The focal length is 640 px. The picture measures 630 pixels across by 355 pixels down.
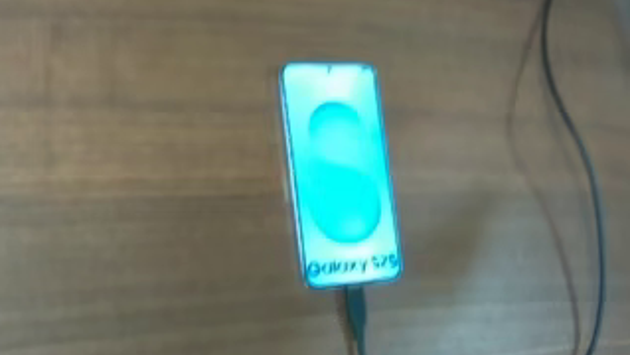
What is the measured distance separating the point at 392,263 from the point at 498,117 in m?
0.152

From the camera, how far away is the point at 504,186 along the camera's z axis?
48.6cm

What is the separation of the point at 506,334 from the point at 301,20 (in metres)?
0.263

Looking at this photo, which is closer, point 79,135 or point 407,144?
point 79,135

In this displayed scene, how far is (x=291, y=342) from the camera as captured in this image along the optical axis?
39.0 cm

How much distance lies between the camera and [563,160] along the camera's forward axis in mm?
516

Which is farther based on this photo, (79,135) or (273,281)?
(273,281)

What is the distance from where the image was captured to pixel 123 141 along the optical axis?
371 millimetres

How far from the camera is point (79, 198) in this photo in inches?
13.92

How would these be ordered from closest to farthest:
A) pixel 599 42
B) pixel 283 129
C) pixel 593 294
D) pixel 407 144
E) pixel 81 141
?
pixel 81 141 < pixel 283 129 < pixel 407 144 < pixel 593 294 < pixel 599 42

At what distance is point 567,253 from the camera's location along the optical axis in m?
0.499

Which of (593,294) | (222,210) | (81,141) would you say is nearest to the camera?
(81,141)

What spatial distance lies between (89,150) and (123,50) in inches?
2.60

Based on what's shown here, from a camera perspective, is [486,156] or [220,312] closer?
[220,312]

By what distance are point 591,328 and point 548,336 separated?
4.4 cm

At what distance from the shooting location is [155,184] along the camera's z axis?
37.4cm

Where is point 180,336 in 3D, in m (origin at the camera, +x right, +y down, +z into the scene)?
(-0.078, 0.092, 0.362)

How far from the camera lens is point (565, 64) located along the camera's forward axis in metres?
0.538

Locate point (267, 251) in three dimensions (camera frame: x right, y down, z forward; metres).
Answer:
(-0.030, 0.046, 0.395)

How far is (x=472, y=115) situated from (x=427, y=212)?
86 millimetres

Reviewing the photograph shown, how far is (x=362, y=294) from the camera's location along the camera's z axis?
414mm

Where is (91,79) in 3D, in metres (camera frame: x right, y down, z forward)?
(-0.131, -0.057, 0.370)

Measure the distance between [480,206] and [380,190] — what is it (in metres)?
0.089
